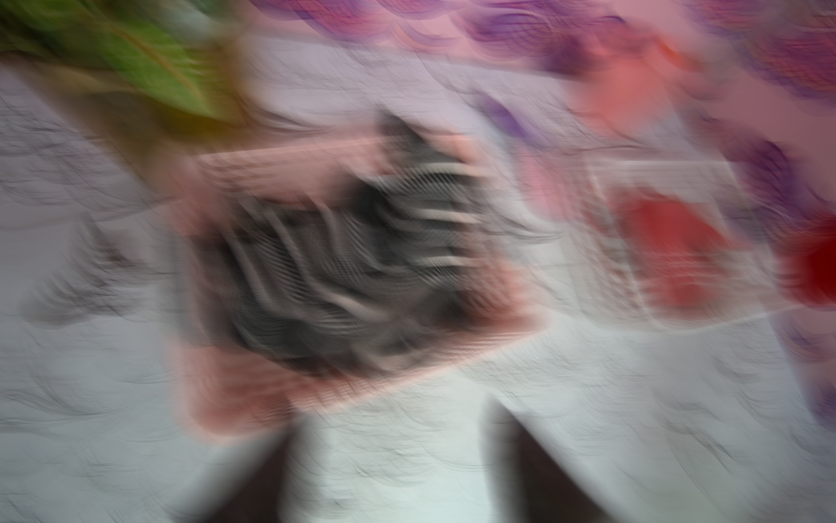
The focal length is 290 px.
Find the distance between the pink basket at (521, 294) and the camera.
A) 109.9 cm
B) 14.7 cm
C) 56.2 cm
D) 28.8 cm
D)

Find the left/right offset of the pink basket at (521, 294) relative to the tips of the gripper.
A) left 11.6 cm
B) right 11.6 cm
B)

